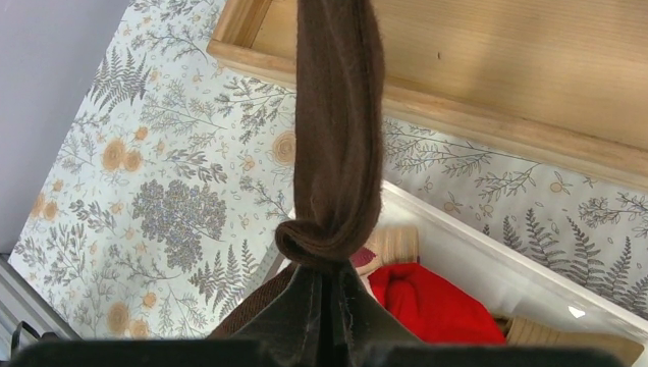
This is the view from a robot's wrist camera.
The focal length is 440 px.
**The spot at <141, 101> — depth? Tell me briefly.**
Roughly 24.0 in from the viewpoint.

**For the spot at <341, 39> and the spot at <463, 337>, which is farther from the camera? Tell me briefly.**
The farther one is the spot at <463, 337>.

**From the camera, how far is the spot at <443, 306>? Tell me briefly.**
About 13.2 in.

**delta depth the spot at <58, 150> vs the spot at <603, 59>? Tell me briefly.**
The spot at <58, 150> sits 14.1 in further back.

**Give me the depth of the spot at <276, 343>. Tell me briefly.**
2.9 in.

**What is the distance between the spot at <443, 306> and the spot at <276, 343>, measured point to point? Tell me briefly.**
I get 11.3 in.

